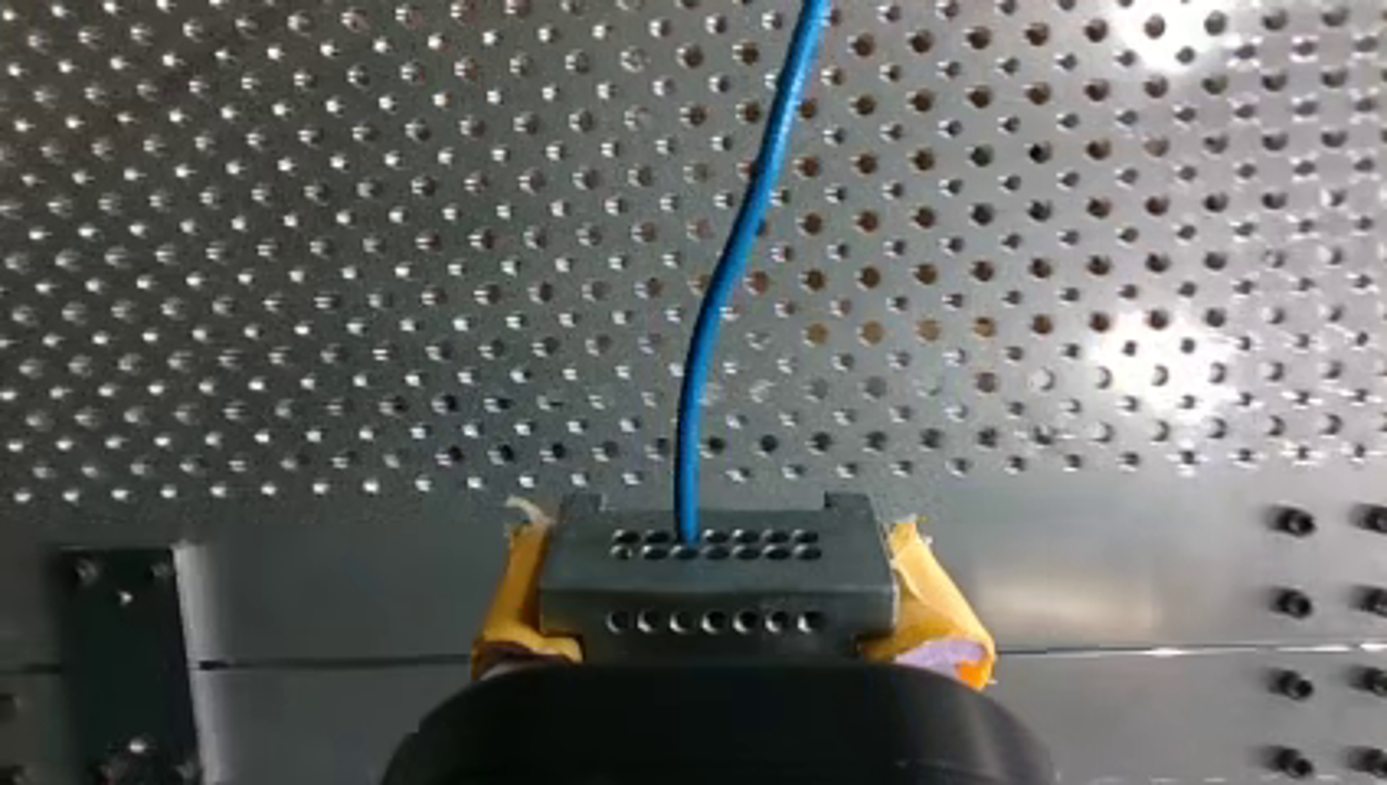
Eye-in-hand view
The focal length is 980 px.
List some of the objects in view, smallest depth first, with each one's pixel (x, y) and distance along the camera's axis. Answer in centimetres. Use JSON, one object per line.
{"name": "black bolt", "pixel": [1293, 521], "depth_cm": 35.3}
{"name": "black bolt", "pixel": [1293, 603], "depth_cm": 35.7}
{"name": "black bolt", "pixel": [1290, 685], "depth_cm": 36.0}
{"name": "black metal bracket", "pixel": [125, 668], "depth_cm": 38.7}

